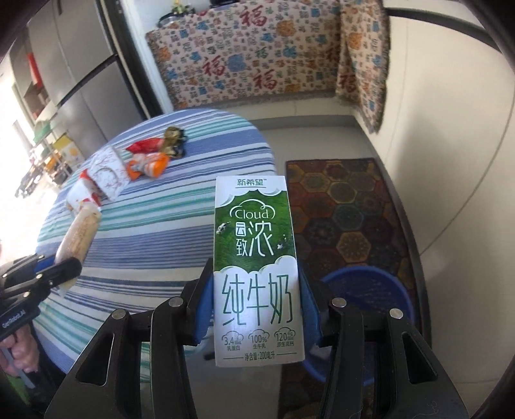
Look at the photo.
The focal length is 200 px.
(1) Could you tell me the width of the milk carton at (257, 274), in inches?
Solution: 1.9 in
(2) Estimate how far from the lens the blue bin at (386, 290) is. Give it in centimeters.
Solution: 35.4 cm
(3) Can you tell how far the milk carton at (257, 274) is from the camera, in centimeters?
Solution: 10.7 cm
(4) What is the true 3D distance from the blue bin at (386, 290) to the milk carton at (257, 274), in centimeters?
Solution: 41.1 cm
